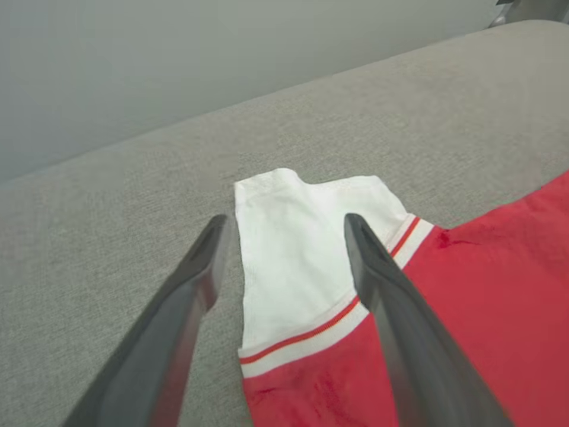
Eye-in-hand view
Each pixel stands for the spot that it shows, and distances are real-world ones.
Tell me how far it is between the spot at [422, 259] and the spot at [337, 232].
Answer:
6.2 cm.
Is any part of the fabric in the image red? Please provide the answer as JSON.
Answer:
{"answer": "yes"}
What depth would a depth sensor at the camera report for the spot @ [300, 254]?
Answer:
19.3 cm.
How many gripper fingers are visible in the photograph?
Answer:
There are two gripper fingers visible.
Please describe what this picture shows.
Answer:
The picture shows two blurred, dark gripper fingers in front of a piece of cloth with coloured and white sections, lying on a grey textured surface.
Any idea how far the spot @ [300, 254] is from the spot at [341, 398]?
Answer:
8.4 cm.
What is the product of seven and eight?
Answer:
The product of seven and eight is fifty-six.
